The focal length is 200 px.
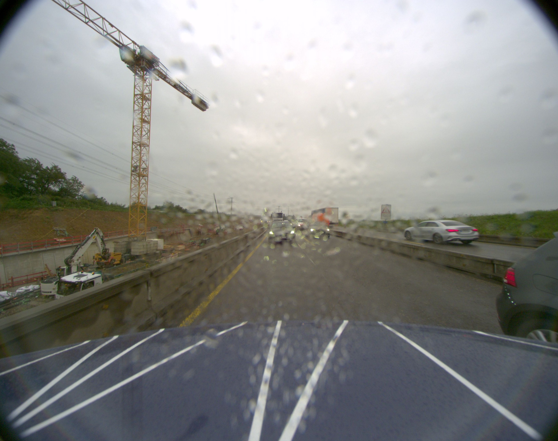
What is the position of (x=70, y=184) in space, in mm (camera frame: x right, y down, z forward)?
(-55045, -9984, 51473)

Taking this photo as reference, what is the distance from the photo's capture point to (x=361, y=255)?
352 inches

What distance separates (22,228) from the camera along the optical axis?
3050 cm

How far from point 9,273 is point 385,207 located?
48.7 m

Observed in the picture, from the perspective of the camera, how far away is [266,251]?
10.6 meters

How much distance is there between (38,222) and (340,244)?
49.3 metres

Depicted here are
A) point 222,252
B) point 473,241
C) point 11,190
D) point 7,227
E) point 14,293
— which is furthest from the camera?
point 11,190

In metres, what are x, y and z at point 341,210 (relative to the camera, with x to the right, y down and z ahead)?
(11.39, -2.28, 36.20)

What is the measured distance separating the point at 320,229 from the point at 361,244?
4.66 meters

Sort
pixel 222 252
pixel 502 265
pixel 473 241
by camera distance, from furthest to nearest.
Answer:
pixel 473 241
pixel 222 252
pixel 502 265

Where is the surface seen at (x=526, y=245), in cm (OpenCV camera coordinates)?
(266, 25, 212)

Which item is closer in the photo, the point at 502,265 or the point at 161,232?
the point at 502,265

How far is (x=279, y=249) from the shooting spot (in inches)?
452

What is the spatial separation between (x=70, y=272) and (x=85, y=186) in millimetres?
53479

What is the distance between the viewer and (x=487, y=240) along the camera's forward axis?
30.3 ft

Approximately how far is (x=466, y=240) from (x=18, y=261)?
150 feet

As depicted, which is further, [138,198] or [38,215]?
[38,215]

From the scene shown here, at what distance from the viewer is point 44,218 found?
1382 inches

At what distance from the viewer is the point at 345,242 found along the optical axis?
14.5 metres

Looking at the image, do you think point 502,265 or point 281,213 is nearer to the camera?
point 502,265

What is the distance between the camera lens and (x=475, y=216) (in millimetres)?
24769

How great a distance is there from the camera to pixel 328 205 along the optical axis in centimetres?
3598

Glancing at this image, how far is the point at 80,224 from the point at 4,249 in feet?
56.1
